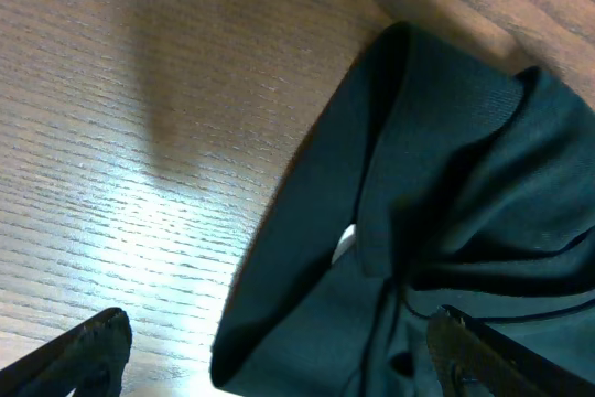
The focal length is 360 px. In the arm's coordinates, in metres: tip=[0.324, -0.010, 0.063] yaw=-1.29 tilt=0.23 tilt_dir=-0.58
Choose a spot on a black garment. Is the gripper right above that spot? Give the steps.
Black garment: pixel (460, 159)
Where the gripper would land: (250, 224)
Error right in the image ≈ 0.093 m
Error up in the image ≈ 0.030 m
Image right, in the arm's axes = (cos(yaw), sin(yaw)) = (cos(-1.29), sin(-1.29)) = (0.277, -0.961)
Image up, in the arm's axes = (-sin(yaw), cos(yaw)) = (0.961, 0.277)
Move = error right · image right + error up · image up = 0.093 · (0.277, -0.961) + 0.030 · (0.961, 0.277) = (0.055, -0.081) m
Target = tip + move = (0.324, -0.010) + (0.055, -0.081) = (0.379, -0.091) m
Distance to move = √(0.055² + (-0.081)²) = 0.098 m
Lined up (within 0.02 m)? 0.098 ≥ 0.02, so no
